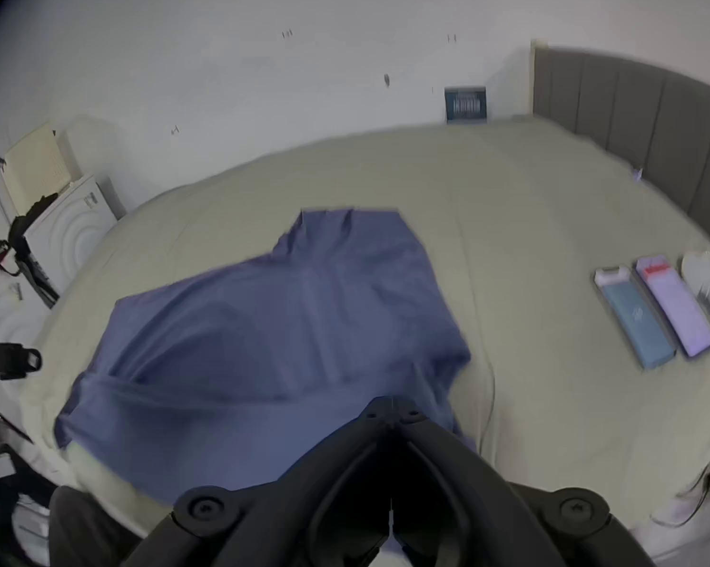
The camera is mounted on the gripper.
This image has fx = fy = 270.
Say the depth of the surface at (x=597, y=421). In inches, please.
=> Maybe 6.4 in.
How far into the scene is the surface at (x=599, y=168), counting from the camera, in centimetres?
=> It's 48.7 cm away.
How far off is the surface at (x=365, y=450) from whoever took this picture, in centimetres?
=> About 7.3 cm.
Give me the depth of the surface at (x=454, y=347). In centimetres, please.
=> I'd say 25.3 cm.
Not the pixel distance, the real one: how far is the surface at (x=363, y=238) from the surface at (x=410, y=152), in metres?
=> They're about 0.511 m apart.
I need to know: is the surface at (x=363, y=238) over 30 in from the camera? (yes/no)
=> no
